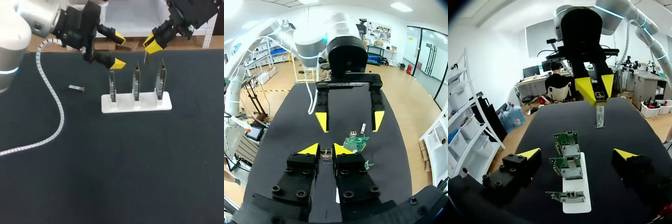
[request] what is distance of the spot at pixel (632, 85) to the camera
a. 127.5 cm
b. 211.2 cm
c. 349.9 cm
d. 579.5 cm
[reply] b
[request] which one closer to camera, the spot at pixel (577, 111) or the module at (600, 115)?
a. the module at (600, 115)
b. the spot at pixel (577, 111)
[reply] a
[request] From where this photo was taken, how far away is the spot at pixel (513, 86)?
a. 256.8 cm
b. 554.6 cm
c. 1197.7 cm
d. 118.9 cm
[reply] a
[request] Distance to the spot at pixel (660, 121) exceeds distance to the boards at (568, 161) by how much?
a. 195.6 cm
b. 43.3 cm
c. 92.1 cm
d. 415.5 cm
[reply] c
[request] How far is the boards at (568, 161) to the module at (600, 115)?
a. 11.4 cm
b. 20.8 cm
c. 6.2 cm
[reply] a
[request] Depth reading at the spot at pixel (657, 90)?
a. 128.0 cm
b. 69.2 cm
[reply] a
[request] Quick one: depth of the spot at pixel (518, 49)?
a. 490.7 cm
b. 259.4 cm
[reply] b
